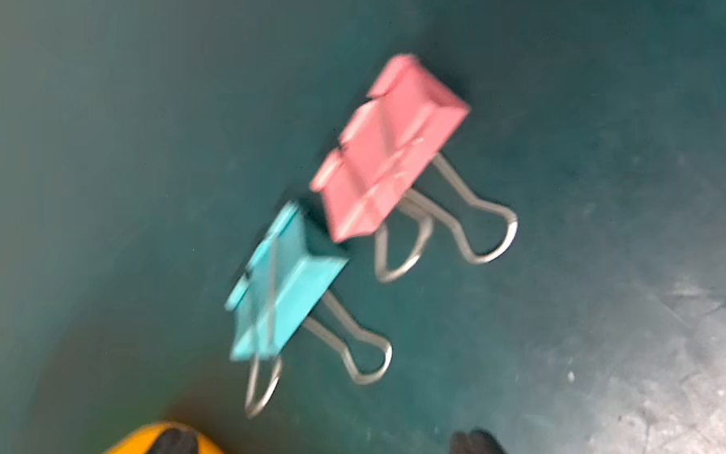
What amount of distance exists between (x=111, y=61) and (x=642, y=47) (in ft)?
0.646

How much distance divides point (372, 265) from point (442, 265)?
0.025 metres

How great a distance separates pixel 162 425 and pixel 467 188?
18.1 cm

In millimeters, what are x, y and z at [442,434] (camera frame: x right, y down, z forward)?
(27, 66, 206)

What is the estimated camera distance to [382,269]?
0.197m

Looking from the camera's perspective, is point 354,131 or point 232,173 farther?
point 232,173

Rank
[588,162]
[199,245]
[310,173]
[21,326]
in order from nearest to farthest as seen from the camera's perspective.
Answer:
[588,162], [310,173], [199,245], [21,326]

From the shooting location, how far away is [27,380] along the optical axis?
0.302 metres

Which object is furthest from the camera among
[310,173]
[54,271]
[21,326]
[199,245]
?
[21,326]

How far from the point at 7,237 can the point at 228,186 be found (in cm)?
15.6

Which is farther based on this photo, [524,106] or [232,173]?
[232,173]

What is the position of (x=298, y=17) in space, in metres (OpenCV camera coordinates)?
(-0.023, -0.068, 0.182)

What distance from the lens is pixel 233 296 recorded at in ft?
0.731

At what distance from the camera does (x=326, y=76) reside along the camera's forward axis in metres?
0.184

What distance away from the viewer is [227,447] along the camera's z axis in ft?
0.823

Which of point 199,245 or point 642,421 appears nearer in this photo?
point 642,421

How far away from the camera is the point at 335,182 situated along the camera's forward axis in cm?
18.7

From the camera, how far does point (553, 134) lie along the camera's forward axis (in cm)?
16.3

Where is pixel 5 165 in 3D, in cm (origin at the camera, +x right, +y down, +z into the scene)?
(-18.8, -3.0, 26.5)

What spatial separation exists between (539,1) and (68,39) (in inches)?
7.74

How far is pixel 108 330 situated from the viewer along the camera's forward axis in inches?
10.37

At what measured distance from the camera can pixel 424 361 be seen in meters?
0.200

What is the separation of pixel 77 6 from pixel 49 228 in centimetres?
10.6
